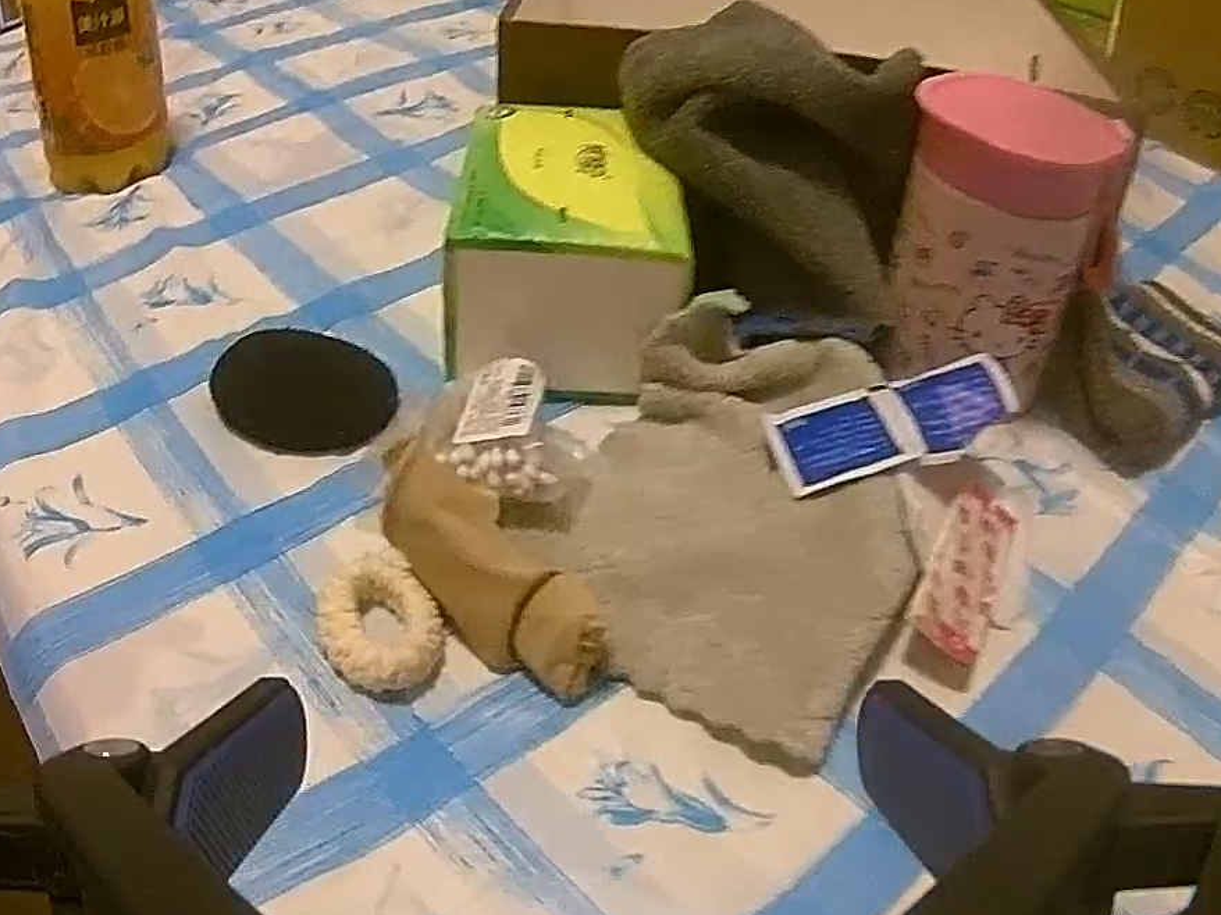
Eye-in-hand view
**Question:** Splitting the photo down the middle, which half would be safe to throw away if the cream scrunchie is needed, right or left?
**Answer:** right

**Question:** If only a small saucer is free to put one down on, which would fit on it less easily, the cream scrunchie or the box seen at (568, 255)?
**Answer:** the box

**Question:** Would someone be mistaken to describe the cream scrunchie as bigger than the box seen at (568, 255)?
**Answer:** yes

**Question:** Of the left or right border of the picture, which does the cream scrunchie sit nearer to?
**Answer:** left

